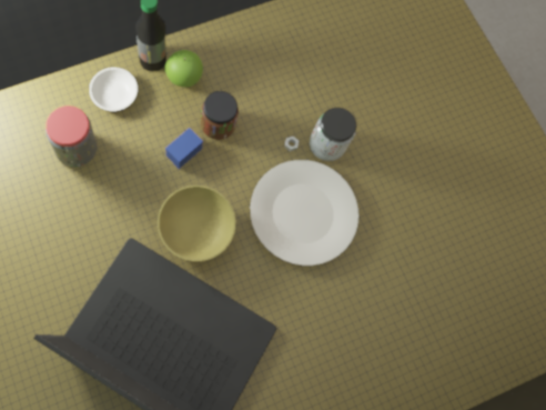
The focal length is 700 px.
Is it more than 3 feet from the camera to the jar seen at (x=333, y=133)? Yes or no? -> Yes.
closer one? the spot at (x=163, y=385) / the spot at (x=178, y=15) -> The spot at (x=163, y=385) is nearer the lens.
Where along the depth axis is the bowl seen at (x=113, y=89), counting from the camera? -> Approximately 5 feet.
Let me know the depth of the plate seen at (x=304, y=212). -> The camera is 5 feet from the plate seen at (x=304, y=212).
